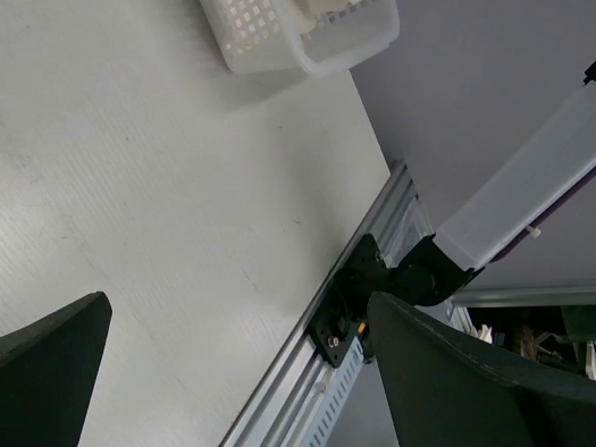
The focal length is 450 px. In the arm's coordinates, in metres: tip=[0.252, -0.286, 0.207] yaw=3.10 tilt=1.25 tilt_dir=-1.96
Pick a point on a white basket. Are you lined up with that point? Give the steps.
White basket: at (255, 31)
Spot straight below the gripper: (21, 321)
Error right in the picture: about 0.168 m
Error up in the picture: about 0.279 m
Picture right, in the arm's axes = (cos(yaw), sin(yaw)) = (cos(3.10), sin(3.10)) = (-0.999, 0.042)
Picture up, in the arm's axes = (-sin(yaw), cos(yaw)) = (-0.042, -0.999)
Move = error right * picture right + error up * picture up = 0.168 * (-0.999, 0.042) + 0.279 * (-0.042, -0.999) = (-0.180, -0.272) m
Target = tip + move = (0.252, -0.286) + (-0.180, -0.272) = (0.072, -0.558) m
Length of the move = sqrt((-0.180)^2 + (-0.272)^2) = 0.326 m
Lined up (within 0.02 m)? 0.326 >= 0.02, so no
